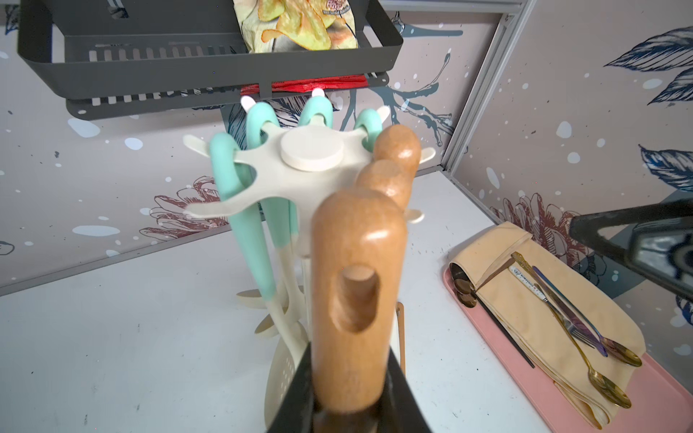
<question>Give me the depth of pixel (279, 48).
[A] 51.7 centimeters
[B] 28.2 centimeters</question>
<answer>[B]</answer>
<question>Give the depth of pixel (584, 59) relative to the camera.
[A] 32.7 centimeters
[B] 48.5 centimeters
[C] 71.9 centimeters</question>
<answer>[B]</answer>
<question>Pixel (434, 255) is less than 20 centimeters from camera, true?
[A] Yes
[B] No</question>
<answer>[B]</answer>
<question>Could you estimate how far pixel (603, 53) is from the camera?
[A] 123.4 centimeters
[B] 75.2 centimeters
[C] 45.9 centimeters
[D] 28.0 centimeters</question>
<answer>[C]</answer>
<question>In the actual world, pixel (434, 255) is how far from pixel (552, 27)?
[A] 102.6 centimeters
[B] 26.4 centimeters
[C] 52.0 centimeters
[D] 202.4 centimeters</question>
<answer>[C]</answer>
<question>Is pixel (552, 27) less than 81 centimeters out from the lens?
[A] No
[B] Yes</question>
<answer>[B]</answer>
